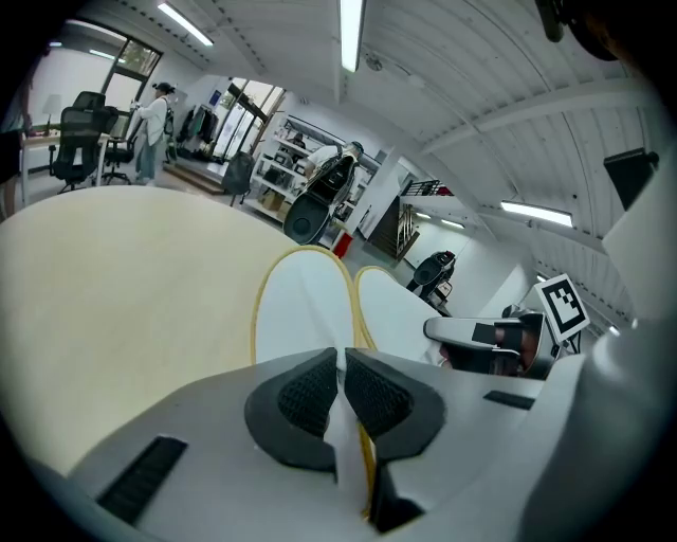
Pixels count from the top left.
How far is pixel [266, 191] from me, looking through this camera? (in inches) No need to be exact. 118 inches
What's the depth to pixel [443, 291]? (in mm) 3750 millimetres
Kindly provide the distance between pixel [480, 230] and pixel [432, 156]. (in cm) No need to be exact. 299 centimetres
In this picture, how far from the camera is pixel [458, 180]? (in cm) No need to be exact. 284 centimetres
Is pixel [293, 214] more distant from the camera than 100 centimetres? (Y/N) Y
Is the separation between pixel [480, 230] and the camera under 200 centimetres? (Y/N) N
